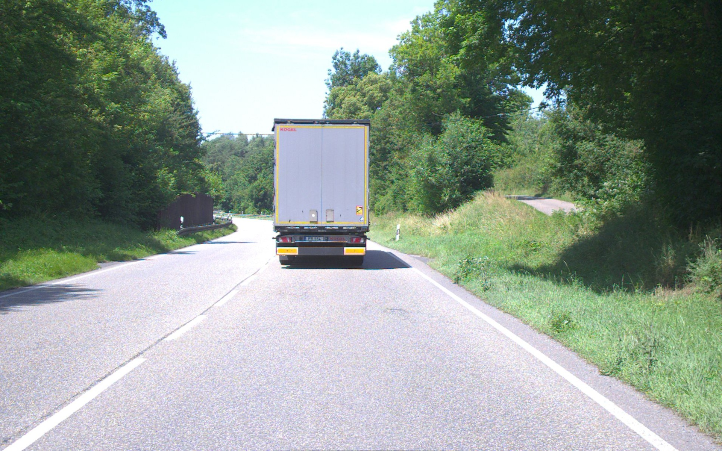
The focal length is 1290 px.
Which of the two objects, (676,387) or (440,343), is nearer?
(676,387)

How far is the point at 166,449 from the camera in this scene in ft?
27.2

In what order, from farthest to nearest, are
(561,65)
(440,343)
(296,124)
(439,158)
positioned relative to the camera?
(439,158) > (296,124) > (561,65) > (440,343)

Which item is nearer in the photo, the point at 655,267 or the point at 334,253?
the point at 655,267

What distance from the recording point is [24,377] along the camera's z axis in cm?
1185

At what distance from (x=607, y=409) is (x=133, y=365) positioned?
16.3ft

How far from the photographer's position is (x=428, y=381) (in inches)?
457

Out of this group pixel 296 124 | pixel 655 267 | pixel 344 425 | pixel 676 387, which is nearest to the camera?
pixel 344 425

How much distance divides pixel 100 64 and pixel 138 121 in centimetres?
1194

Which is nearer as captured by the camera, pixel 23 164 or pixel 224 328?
pixel 224 328

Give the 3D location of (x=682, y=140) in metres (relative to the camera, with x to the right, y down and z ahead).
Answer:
(6.23, -1.53, 24.79)

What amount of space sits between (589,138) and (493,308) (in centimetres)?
2251

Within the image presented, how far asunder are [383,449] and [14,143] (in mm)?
36706

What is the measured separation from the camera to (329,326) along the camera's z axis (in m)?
17.4

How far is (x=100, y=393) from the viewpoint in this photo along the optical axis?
10.7 meters

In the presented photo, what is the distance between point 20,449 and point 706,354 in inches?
257

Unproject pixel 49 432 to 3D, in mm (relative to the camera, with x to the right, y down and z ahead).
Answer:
(-2113, 1440, 8803)

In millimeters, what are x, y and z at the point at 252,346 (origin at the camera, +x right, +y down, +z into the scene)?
(-1221, 1434, 14773)

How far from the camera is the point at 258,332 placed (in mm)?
16524

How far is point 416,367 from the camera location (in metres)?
12.6

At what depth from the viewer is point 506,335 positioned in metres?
16.2

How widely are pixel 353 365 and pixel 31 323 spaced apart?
258 inches

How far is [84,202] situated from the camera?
52.9 meters
